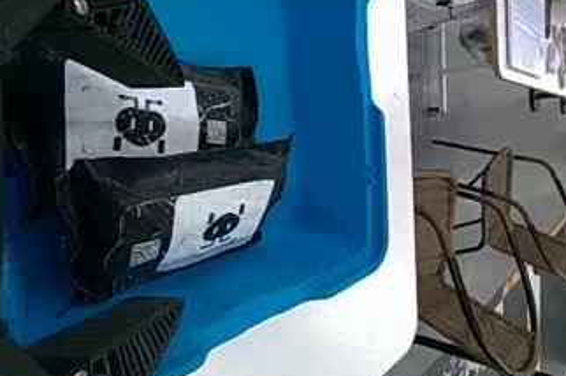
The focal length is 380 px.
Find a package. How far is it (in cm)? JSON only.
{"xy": [159, 213], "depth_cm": 17.1}
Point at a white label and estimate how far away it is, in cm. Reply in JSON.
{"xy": [125, 122], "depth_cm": 18.4}
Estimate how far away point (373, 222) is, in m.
0.290
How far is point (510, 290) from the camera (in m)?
3.618
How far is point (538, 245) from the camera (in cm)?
150.7
